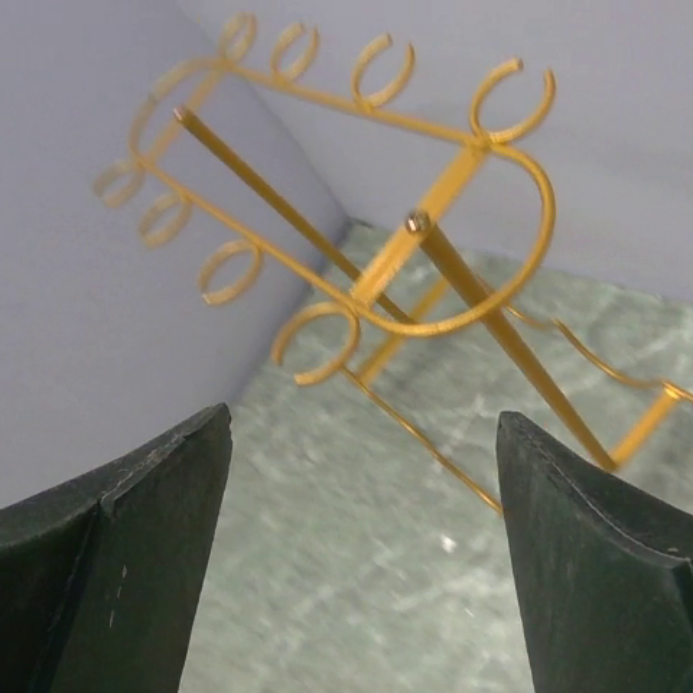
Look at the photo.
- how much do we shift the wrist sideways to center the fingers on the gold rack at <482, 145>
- Right by 4.2 centimetres
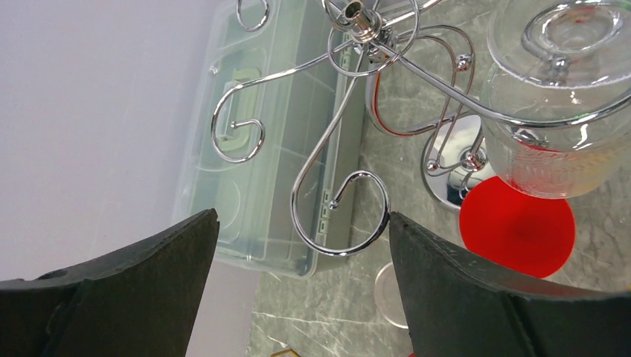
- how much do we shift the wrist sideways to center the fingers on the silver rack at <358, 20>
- Right by 3.1 centimetres
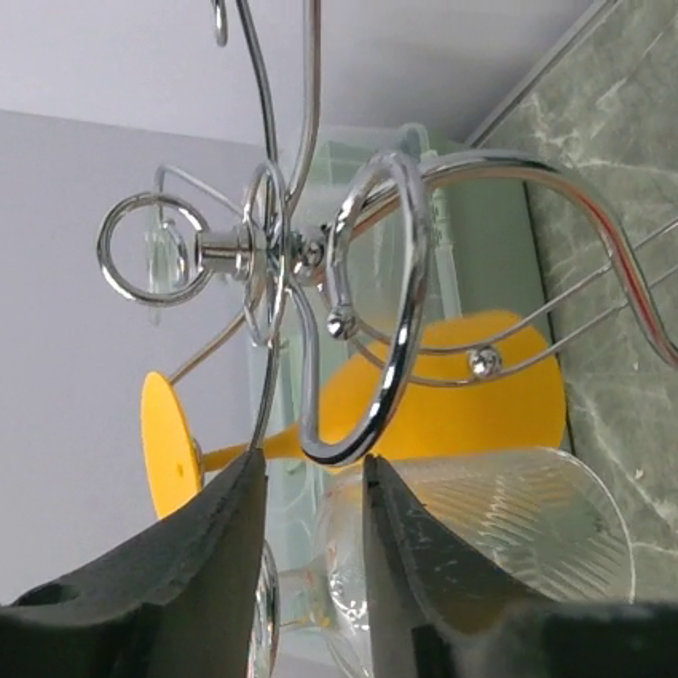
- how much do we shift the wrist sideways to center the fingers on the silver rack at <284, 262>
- Left by 1.2 centimetres
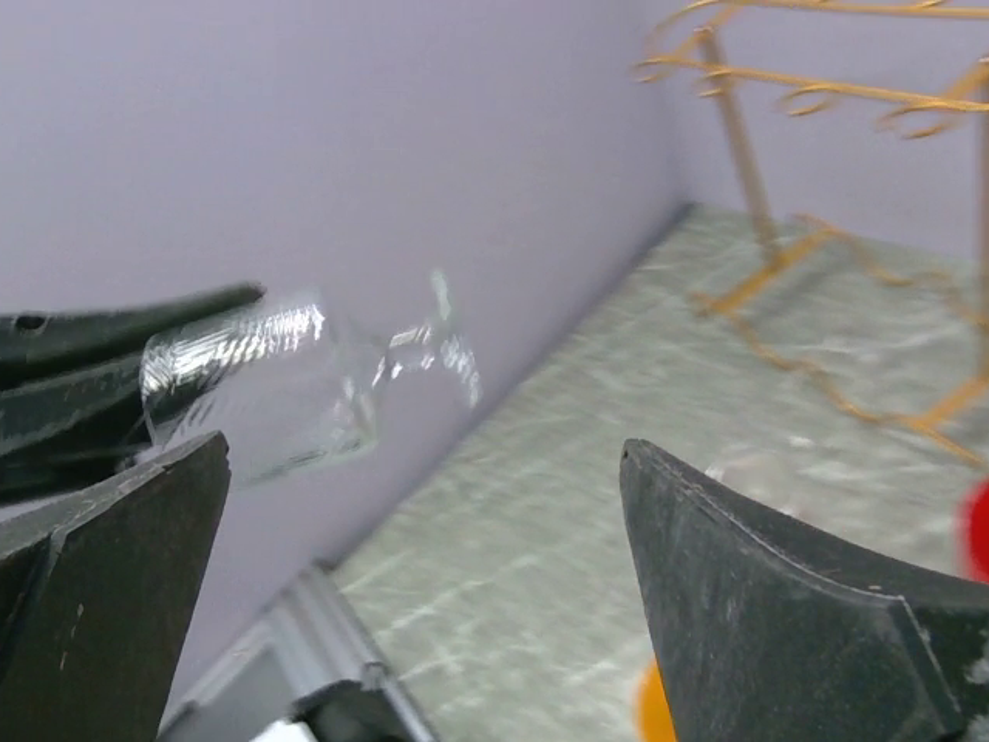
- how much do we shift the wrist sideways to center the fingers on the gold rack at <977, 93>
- Right by 31.6 centimetres
